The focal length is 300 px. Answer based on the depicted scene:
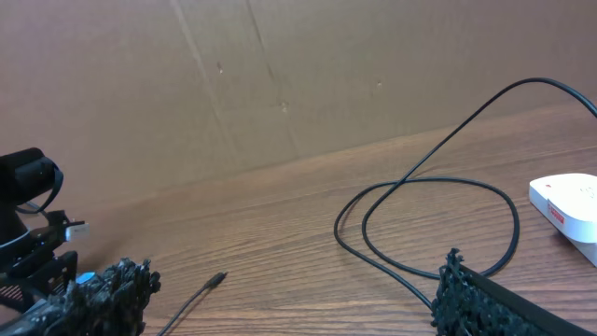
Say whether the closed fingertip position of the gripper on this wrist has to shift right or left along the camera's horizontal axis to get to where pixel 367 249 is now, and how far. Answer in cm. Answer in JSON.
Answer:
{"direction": "right", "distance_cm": 8.6}

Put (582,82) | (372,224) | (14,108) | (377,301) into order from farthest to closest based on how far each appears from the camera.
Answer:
(14,108), (582,82), (372,224), (377,301)

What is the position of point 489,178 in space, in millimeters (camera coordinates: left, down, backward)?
(-259, 16, -402)

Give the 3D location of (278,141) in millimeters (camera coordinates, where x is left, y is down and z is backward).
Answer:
(38, -55, -657)

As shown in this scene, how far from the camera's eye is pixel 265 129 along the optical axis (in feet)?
2.134

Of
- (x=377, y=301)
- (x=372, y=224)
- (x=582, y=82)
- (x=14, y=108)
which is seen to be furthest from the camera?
(x=14, y=108)

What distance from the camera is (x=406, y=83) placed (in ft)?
1.840

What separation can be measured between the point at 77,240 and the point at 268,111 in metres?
0.501

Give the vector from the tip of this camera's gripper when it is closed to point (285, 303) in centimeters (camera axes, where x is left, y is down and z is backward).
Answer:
(1.1, 11.3, -23.2)

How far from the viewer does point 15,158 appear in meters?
0.413

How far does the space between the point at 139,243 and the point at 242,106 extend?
33.0 centimetres

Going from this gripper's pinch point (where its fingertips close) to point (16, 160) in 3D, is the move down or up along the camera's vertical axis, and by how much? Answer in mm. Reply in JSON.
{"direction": "up", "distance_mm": 44}

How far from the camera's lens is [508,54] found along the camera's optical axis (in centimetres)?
51.1

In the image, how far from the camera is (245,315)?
328 mm

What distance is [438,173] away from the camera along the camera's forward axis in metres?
0.452

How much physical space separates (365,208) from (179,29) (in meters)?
0.489

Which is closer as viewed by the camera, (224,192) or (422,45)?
(422,45)

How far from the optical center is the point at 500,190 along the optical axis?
370 millimetres

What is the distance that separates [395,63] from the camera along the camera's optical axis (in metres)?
0.549

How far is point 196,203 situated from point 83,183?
1.360 ft

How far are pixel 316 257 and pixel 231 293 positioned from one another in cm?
11.2

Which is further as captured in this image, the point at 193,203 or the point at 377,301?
the point at 193,203

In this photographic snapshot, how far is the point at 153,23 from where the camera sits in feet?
1.945

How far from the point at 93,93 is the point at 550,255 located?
84.6 centimetres

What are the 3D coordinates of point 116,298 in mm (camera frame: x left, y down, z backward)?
(47, 34, -78)

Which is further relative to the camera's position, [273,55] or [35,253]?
[273,55]

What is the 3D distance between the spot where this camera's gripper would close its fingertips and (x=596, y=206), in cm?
28.8
